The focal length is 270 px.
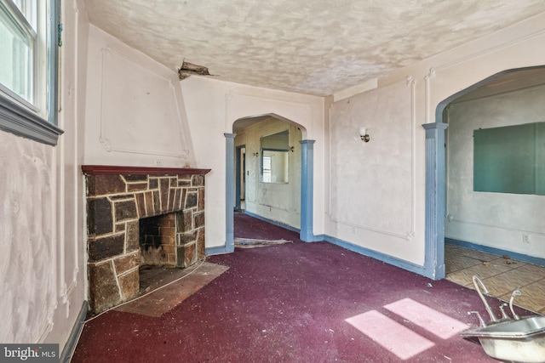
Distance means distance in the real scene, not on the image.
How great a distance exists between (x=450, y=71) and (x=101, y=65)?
11.6 feet

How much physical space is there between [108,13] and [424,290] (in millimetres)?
3950

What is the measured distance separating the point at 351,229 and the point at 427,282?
1421 mm

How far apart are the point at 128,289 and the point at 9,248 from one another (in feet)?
5.69

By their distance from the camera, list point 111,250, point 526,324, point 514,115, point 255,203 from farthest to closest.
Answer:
point 255,203 > point 514,115 > point 111,250 > point 526,324

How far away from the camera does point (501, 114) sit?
405 cm

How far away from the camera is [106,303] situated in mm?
2299

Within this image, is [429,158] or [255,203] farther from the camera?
[255,203]

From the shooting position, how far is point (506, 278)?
3.13m

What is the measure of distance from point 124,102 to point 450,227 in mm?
5327

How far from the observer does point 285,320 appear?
2.19 metres

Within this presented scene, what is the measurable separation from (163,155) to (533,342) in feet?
11.3

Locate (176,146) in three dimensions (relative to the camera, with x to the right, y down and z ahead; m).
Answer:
(-1.19, -0.43, 3.30)

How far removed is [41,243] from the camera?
128 cm

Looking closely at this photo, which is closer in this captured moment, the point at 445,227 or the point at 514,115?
the point at 514,115

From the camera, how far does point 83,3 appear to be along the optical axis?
6.84 ft

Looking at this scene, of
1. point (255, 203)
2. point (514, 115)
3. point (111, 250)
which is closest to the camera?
point (111, 250)

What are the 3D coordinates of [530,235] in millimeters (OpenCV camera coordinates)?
(3623, 752, 3721)

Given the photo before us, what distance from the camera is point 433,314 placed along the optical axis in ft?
7.54

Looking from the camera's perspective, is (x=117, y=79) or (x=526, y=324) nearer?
(x=526, y=324)

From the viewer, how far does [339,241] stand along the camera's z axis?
4480mm

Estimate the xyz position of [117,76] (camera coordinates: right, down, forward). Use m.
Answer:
(-1.51, -1.02, 2.57)

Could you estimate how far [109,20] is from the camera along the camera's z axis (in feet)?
7.63
